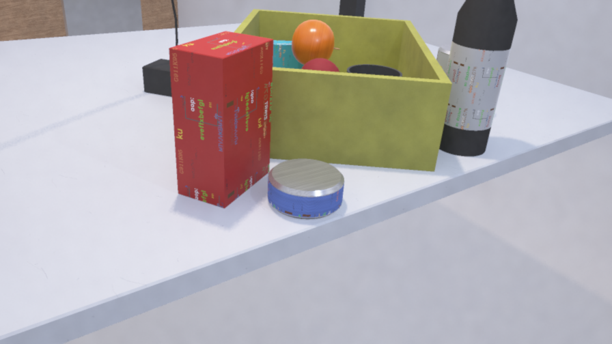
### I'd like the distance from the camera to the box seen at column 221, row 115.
Estimated at 19.8 inches.

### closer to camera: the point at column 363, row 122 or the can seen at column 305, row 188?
It looks like the can seen at column 305, row 188 is nearer.

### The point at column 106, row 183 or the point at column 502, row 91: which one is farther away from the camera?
The point at column 502, row 91 is deeper.

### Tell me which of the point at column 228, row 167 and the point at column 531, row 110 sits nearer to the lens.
The point at column 228, row 167 is nearer the lens.

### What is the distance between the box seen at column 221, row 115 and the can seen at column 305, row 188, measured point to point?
Close to 4.5 inches.

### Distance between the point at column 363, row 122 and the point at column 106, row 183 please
Best guess: 12.5 inches.

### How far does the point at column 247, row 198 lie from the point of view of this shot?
22.7 inches, roughly.

